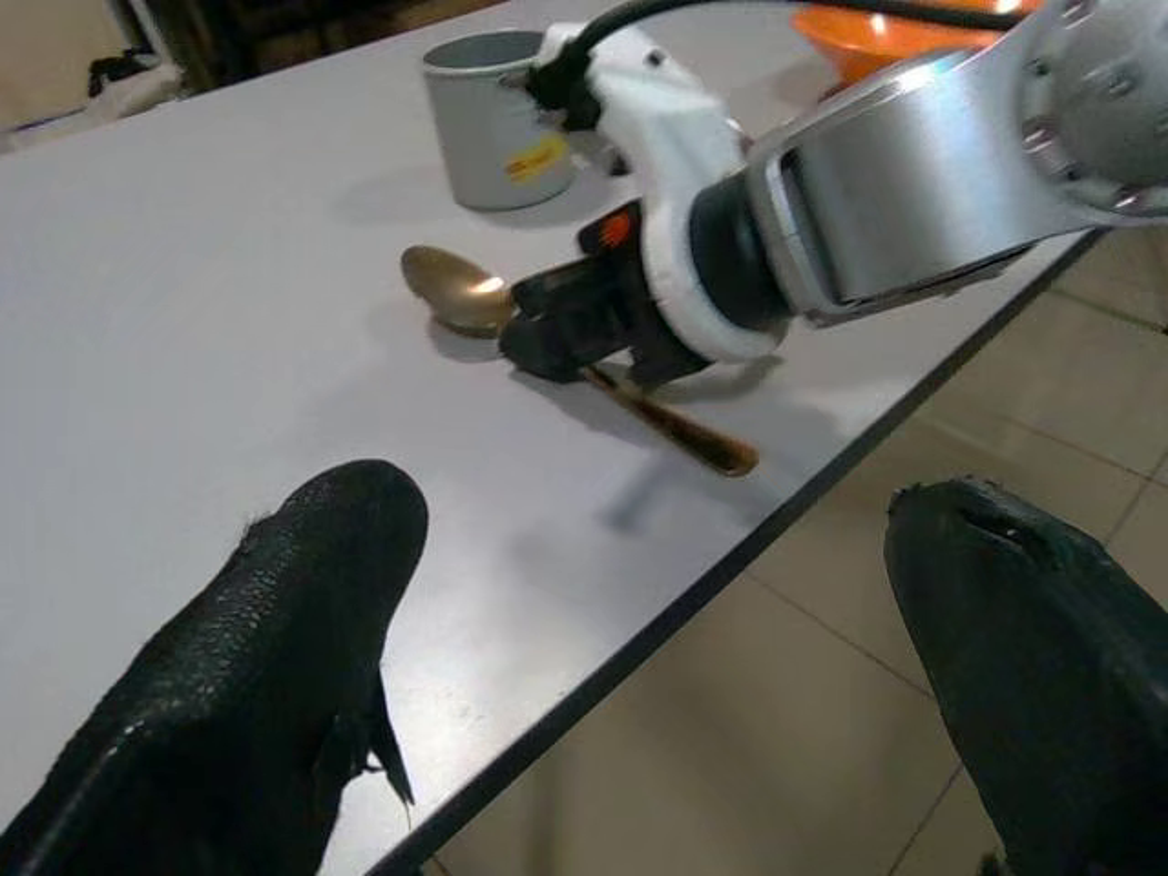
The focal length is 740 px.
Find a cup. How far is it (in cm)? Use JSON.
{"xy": [508, 163], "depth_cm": 40.2}
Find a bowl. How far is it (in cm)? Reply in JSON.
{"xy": [862, 44], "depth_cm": 47.3}
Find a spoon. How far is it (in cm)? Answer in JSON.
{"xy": [468, 300], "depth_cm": 32.3}
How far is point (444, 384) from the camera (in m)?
0.314
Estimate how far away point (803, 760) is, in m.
0.838
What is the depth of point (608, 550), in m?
0.244
